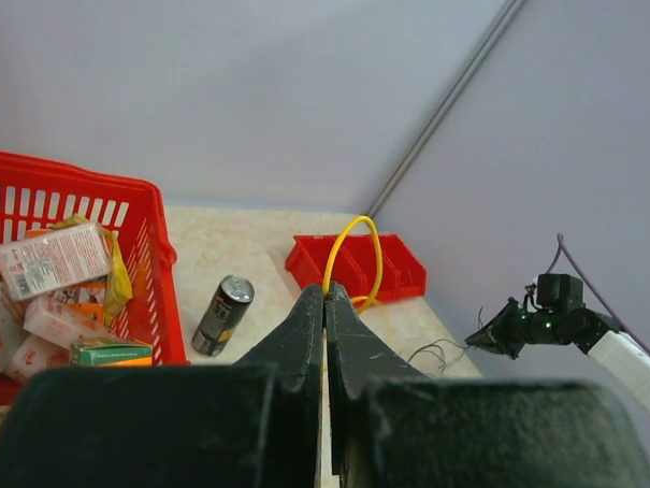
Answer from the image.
**Question:** Depth estimate for pixel 523,421, please.
(A) 0.3 cm
(B) 1.5 cm
(C) 0.7 cm
(D) 3.1 cm
**Answer:** D

**Question:** Can you tell how far pixel 476,111 is from the camera?
(A) 369.8 cm
(B) 201.7 cm
(C) 110.0 cm
(D) 678.1 cm
**Answer:** C

**Question:** How far would I have to move to get from pixel 413,63 to pixel 523,421 in a straight line?
(A) 110.2 cm
(B) 212.8 cm
(C) 410.8 cm
**Answer:** A

**Question:** Of pixel 638,429 and pixel 482,24, which lies nearer to the camera?
(A) pixel 638,429
(B) pixel 482,24
**Answer:** A

**Question:** Using depth, how far is pixel 638,429 from pixel 476,111?
(A) 12.9 cm
(B) 23.7 cm
(C) 80.2 cm
(D) 43.6 cm
**Answer:** C

**Question:** closer to camera: pixel 413,63 or pixel 14,60?
(A) pixel 14,60
(B) pixel 413,63
**Answer:** A

**Question:** Camera distance of pixel 260,172?
(A) 13.3 cm
(B) 102.4 cm
(C) 26.3 cm
(D) 51.9 cm
**Answer:** B

**Question:** Find the distance between pixel 260,172 and pixel 14,60.
(A) 52.0 cm
(B) 79.5 cm
(C) 34.0 cm
**Answer:** A

